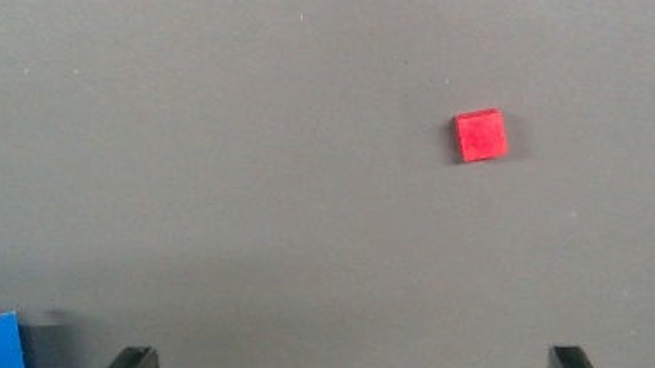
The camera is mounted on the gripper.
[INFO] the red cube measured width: 1.6 inches
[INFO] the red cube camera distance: 22.5 inches
